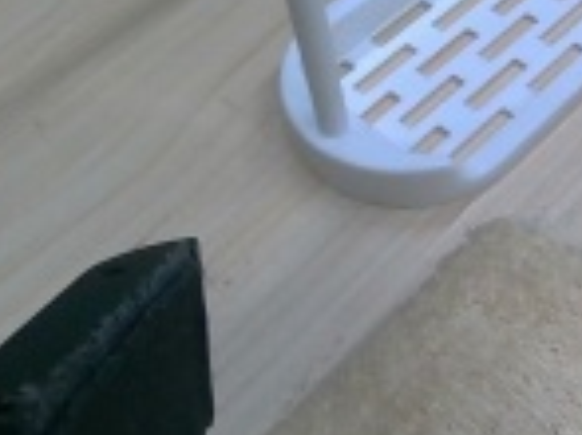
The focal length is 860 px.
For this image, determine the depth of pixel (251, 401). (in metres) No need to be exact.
0.20 metres
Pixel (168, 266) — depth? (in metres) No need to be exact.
0.09 metres
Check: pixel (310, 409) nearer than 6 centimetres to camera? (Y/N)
N
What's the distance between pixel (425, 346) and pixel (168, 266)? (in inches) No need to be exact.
2 inches
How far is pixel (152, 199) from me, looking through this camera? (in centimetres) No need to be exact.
23 centimetres
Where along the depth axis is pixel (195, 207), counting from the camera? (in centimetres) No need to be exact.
23 centimetres
